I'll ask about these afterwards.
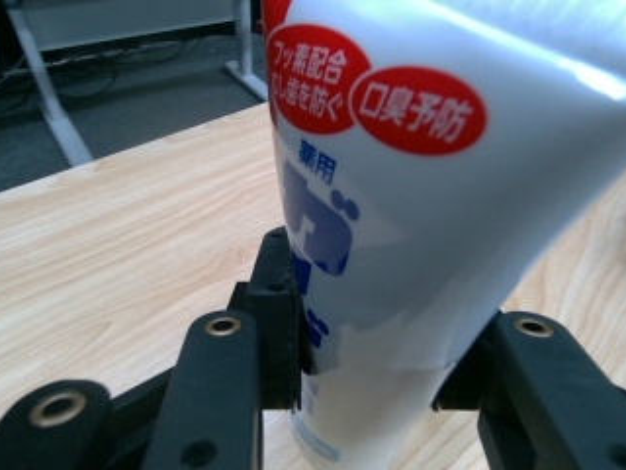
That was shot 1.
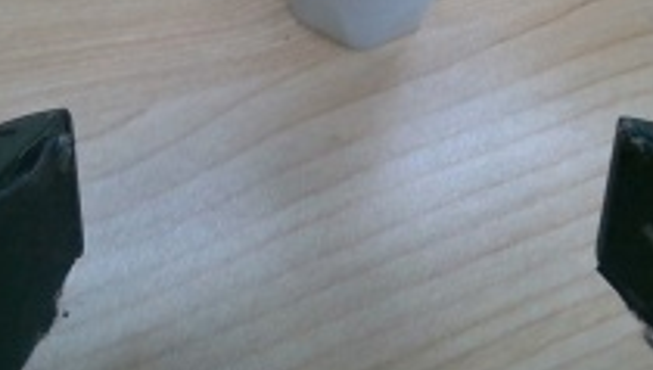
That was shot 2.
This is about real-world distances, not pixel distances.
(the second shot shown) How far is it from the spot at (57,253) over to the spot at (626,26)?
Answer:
15.2 cm
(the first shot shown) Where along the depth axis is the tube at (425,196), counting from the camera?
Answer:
5.1 cm
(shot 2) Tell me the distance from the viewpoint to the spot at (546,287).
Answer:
14.0 cm
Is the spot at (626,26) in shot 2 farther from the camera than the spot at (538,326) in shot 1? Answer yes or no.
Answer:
Yes
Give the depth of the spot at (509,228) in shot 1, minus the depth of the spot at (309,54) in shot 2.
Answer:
-10.8 cm
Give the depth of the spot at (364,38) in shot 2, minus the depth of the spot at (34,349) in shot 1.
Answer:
-11.0 cm
